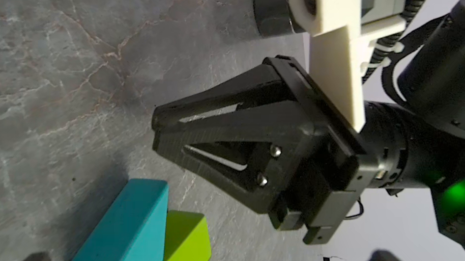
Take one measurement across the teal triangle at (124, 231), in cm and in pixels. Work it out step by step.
True size ≈ 3.9 cm
Edge pixels: (103, 216), (163, 259)
Size in the image = √((163 − 103)² + (259 − 216)²) = 74 px
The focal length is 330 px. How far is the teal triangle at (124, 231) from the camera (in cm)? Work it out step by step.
Depth = focal length × true size / size in the image = 330 × 3.9 / 74 = 17.4 cm
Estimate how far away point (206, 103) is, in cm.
18.3
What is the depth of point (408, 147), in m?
0.192
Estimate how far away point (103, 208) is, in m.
0.185
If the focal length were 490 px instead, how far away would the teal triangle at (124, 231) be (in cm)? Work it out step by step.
Depth = focal length × true size / size in the image = 490 × 3.9 / 74 = 25.8 cm
